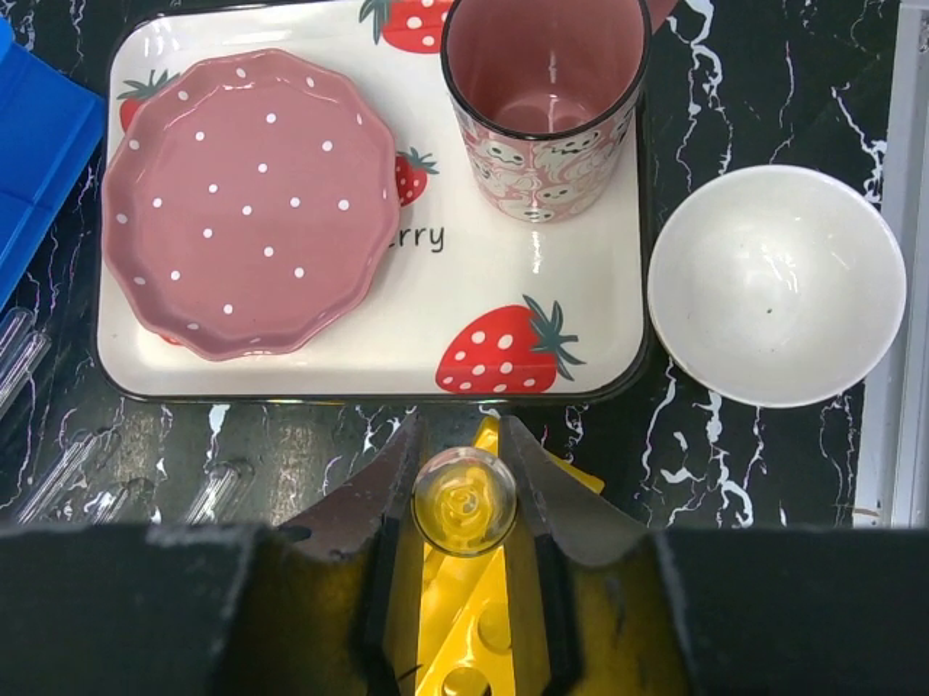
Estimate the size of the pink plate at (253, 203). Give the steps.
True span ≈ 19.1 cm
Edge pixels: (179, 341), (320, 68)
Span in pixels = √((320 - 179)² + (341 - 68)²) = 307 px
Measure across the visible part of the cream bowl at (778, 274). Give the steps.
True span ≈ 11.6 cm
Edge pixels: (776, 166), (776, 406)
Span in pixels = 406 - 166 = 240 px
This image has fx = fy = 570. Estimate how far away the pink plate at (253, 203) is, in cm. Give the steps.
Depth = focal length · true span / span in pixels = 570 · 19.1 / 307 = 35.5 cm
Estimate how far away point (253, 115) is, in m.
0.367
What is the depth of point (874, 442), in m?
0.316
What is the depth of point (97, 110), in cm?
38.2
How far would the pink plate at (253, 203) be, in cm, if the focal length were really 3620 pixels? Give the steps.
Depth = focal length · true span / span in pixels = 3620 · 19.1 / 307 = 225.2 cm
